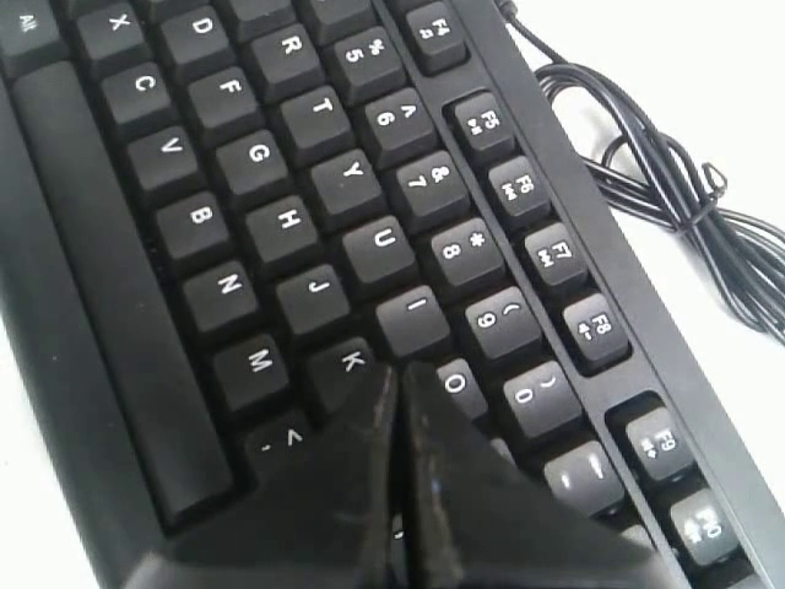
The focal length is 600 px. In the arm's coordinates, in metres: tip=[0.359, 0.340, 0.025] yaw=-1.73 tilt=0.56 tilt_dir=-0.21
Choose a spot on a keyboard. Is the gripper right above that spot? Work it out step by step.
Keyboard: at (222, 184)
Spot straight below the gripper: (395, 435)
Offset right in the image ≈ -0.043 m
Offset up in the image ≈ 0.058 m
Image right, in the arm's axes = (cos(yaw), sin(yaw)) = (cos(-1.73), sin(-1.73)) = (-0.159, -0.987)
Image up, in the arm's axes = (-sin(yaw), cos(yaw)) = (0.987, -0.159)
Move = offset right × image right + offset up × image up = -0.043 × (-0.159, -0.987) + 0.058 × (0.987, -0.159) = (0.064, 0.033) m
New position = tip + move = (0.359, 0.340) + (0.064, 0.033) = (0.423, 0.373) m
Length of the move = √(0.064² + 0.033²) = 0.072 m
Lined up (within 0.02 m)? 0.072 ≥ 0.02, so no
